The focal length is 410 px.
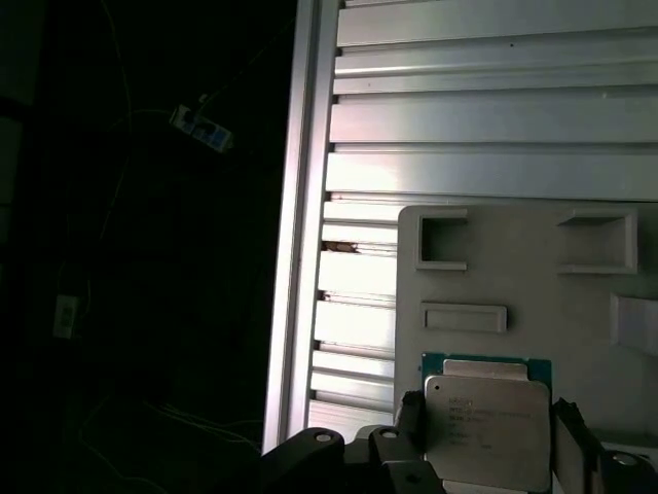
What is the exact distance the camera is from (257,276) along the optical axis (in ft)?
4.11

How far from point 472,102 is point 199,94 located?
4.263 feet

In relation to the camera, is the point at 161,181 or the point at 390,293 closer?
the point at 390,293

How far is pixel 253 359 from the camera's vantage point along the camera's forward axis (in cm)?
123.8

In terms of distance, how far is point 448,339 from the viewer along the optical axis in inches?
10.82

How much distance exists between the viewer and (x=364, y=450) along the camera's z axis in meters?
0.13

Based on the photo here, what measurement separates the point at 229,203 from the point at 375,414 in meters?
1.11

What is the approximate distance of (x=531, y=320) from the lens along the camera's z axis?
26.3cm

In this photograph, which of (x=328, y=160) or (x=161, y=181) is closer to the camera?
(x=328, y=160)

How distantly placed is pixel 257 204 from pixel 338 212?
39.38 inches

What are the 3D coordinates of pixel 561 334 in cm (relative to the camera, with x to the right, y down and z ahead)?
(14.9, 5.1, 25.6)

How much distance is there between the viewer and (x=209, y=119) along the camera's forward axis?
1374 millimetres

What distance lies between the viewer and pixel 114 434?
1.39m

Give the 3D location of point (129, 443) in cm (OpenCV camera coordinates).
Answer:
(-66.7, 63.4, 136.0)

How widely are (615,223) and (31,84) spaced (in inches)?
78.86

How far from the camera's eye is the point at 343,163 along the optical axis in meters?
0.31

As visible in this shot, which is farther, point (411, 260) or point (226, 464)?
point (226, 464)
